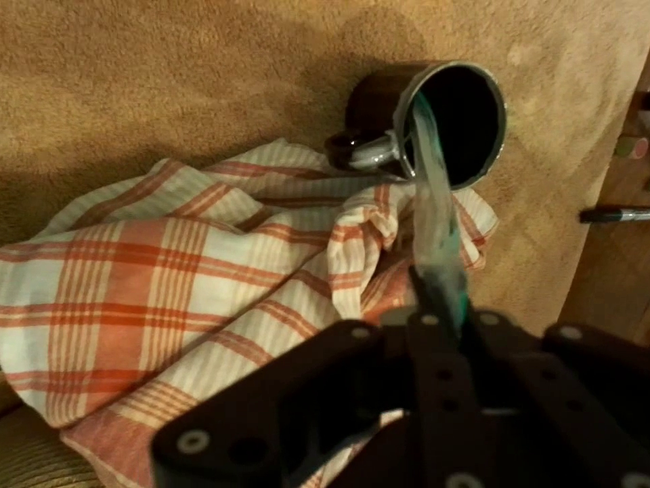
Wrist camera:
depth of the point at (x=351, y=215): 276 millimetres
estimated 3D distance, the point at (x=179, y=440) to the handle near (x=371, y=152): 206 millimetres
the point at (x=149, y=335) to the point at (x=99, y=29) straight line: 165 millimetres
